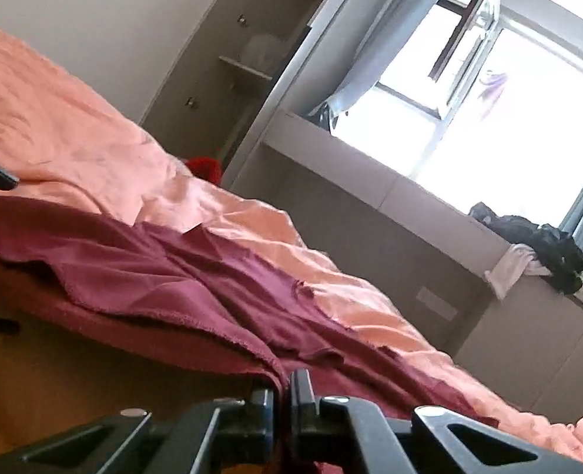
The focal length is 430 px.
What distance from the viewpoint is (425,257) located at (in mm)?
2391

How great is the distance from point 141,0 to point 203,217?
4.749ft

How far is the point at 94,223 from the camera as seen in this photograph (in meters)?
0.320

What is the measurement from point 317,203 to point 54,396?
238.2cm

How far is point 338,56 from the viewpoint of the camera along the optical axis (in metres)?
2.353

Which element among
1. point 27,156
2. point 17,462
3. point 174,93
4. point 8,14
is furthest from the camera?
point 174,93

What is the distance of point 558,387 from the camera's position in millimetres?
1654

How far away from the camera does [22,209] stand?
0.944 ft

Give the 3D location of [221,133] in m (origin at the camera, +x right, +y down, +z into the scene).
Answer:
(-0.448, -0.676, 2.773)

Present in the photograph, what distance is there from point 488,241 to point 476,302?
44.4cm

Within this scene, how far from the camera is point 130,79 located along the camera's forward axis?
1.938 metres

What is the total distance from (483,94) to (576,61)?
2.332 ft

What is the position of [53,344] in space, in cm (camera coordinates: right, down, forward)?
(-14.5, 6.3, 23.2)

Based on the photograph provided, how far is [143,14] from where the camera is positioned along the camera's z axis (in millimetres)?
1761

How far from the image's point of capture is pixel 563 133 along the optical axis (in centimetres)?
244.0

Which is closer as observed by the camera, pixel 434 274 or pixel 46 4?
pixel 46 4

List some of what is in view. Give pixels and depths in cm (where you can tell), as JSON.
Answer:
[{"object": "low cabinet ledge", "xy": [440, 216], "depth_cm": 190.9}, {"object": "orange bed cover", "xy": [70, 163]}, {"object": "open wardrobe", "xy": [270, 45], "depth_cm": 239.2}, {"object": "dark red garment", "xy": [170, 274]}, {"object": "window", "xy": [511, 116]}]

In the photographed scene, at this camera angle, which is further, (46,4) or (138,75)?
(138,75)
